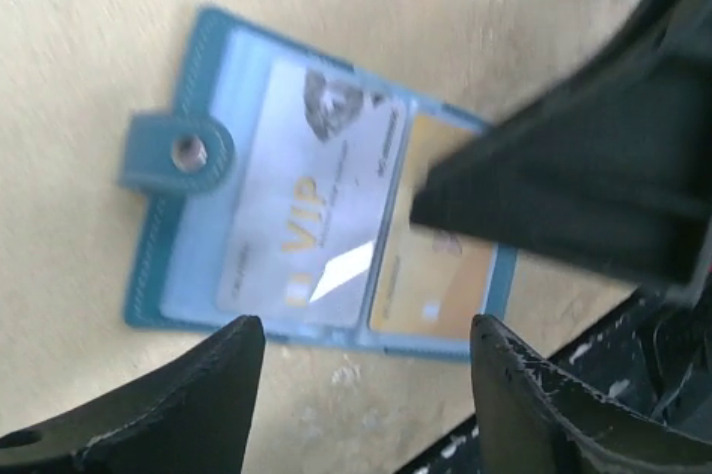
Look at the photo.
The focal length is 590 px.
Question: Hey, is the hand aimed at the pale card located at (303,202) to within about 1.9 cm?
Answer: No

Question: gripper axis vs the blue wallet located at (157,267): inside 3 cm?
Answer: No

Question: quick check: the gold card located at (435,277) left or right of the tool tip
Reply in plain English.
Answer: The gold card located at (435,277) lies to the gripper's right.

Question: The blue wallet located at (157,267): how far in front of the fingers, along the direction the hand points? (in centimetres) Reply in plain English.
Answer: Counting only the direction the gripper points, the blue wallet located at (157,267) is ahead of the jaw tips by 3.4 cm.

